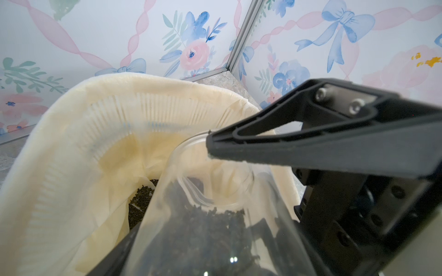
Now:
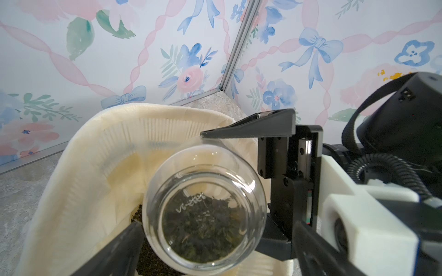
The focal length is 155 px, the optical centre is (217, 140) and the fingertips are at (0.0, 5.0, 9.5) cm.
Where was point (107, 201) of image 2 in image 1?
[98, 188]
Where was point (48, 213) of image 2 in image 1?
[10, 209]
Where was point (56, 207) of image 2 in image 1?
[23, 200]
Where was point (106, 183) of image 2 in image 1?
[97, 167]
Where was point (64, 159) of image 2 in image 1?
[35, 138]
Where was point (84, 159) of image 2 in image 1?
[65, 140]
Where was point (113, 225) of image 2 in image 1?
[106, 215]
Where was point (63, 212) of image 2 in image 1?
[35, 206]
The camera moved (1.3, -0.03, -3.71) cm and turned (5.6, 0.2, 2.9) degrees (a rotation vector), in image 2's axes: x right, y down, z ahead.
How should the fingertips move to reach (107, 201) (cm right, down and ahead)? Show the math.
Match in image 1: (98, 188)
Lens distortion: small
Without the rotation = (98, 188) rotated by (-5.6, -0.2, -2.9) degrees = (96, 212)
Parallax in x = 96 - 107 = -11 px
Pixels from centre = 96 - 217 = -121 px
Depth = (focal length * move right - pixels from centre * move ahead) / parallax = (155 * 1.3 - (-121) * (-3.71)) / (-11) = (201.5 - 448.91) / (-11) = -247.41 / (-11) = 22.5 cm
Right of the camera ~ -16.1 cm
Down from the camera ~ 8.2 cm
From the fingertips = (right, down, depth) - fingertips = (-16.1, 8.2, 22.5) - (0.0, 5.0, 9.5) = (-16.1, 3.2, 13.0) cm
Would the fingertips close on that exact spot? no
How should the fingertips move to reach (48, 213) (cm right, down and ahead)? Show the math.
Match in image 1: (10, 209)
Lens distortion: small
Without the rotation = (10, 209) rotated by (-5.6, -0.2, -2.9) degrees = (2, 240)
Parallax in x = 2 - 48 = -46 px
Pixels from centre = 2 - 217 = -215 px
Depth = (focal length * move right - pixels from centre * move ahead) / parallax = (155 * 1.3 - (-215) * (-3.71)) / (-46) = (201.5 - 797.65) / (-46) = -596.15 / (-46) = 13.0 cm
Right of the camera ~ -14.3 cm
Down from the camera ~ 5.7 cm
From the fingertips = (right, down, depth) - fingertips = (-14.3, 5.7, 13.0) - (0.0, 5.0, 9.5) = (-14.3, 0.7, 3.5) cm
Would the fingertips close on that exact spot? no
